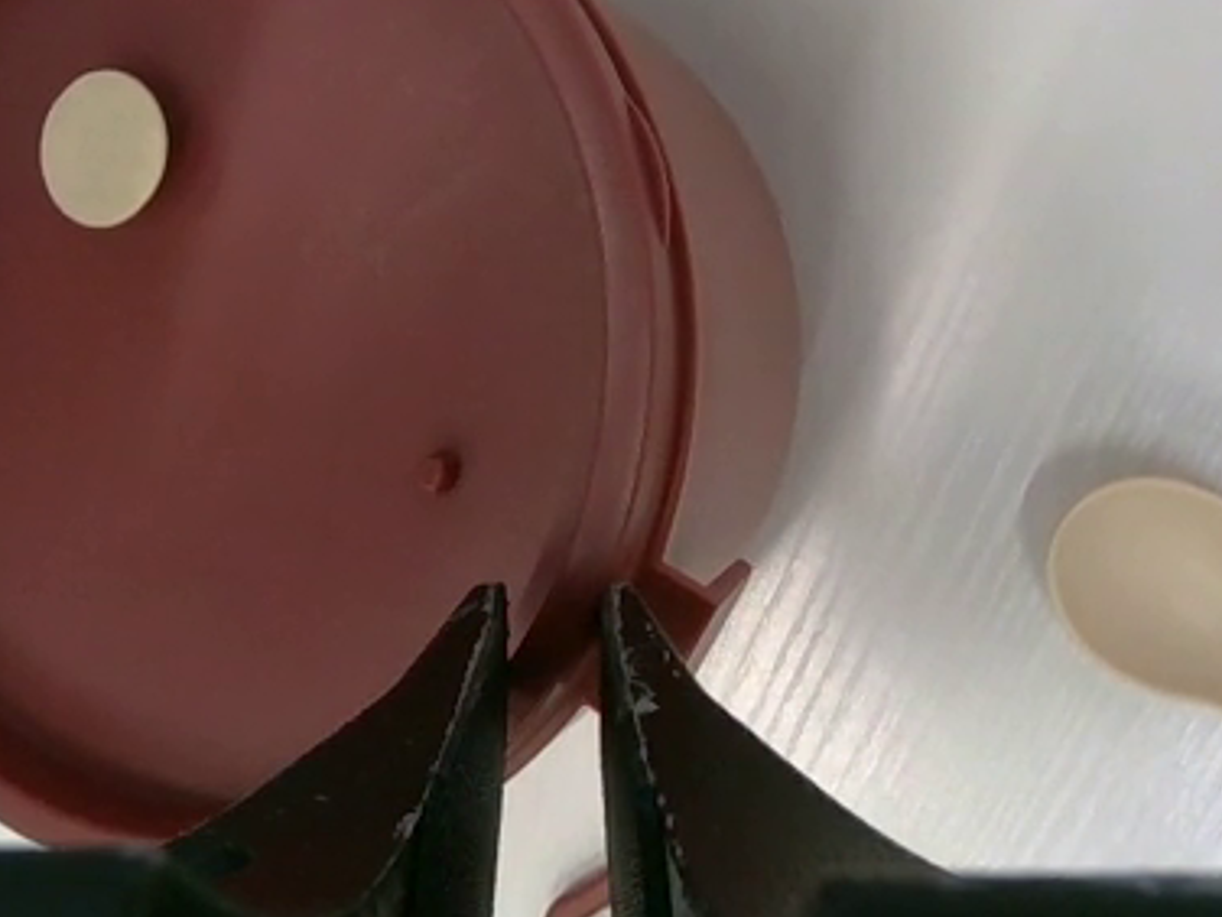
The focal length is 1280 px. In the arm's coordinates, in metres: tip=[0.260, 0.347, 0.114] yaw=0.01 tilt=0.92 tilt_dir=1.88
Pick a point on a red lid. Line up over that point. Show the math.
Red lid: at (144, 489)
Spot straight below the gripper: (549, 606)
Offset right in the image ≈ -0.064 m
Offset up in the image ≈ 0.013 m
Image right, in the arm's axes = (cos(yaw), sin(yaw)) = (cos(0.01), sin(0.01)) = (1.000, 0.010)
Image up, in the arm's axes = (-sin(yaw), cos(yaw)) = (-0.010, 1.000)
Move = offset right × image right + offset up × image up = -0.064 × (1.000, 0.010) + 0.013 × (-0.010, 1.000) = (-0.064, 0.012) m
Goal = tip + move = (0.260, 0.347) + (-0.064, 0.012) = (0.196, 0.359) m
Distance to move = √((-0.064)² + 0.012²) = 0.065 m
Already lined up (within 0.02 m)? 0.065 ≥ 0.02, so no
